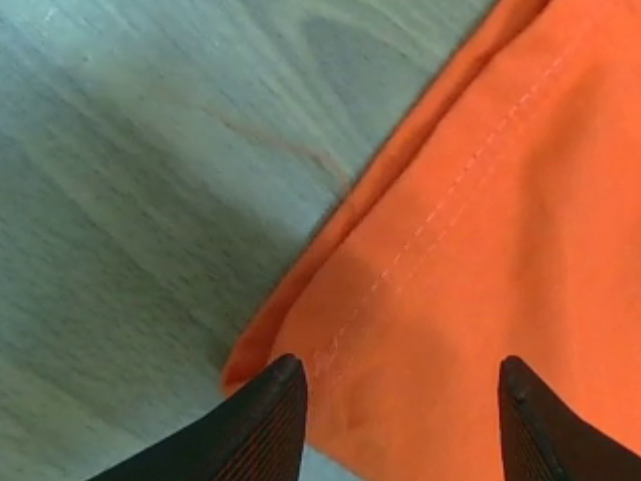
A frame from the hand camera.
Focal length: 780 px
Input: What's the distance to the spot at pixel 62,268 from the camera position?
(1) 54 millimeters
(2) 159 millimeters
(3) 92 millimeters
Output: (2)
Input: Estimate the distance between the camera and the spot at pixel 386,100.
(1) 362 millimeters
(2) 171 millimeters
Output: (2)
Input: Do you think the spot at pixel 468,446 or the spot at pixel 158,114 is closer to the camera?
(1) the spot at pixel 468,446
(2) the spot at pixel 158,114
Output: (2)
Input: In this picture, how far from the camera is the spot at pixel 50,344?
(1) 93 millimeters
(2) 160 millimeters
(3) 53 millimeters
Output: (2)
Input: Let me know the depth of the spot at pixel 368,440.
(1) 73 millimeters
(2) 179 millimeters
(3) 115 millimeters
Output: (2)
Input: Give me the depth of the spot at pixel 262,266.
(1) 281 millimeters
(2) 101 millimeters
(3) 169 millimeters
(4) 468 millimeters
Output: (3)
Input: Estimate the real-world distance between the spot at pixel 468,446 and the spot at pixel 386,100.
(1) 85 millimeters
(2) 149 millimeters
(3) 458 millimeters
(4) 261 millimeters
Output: (1)
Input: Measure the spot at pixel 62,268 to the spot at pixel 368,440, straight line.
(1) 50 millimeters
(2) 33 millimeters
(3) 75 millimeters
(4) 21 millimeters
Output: (3)
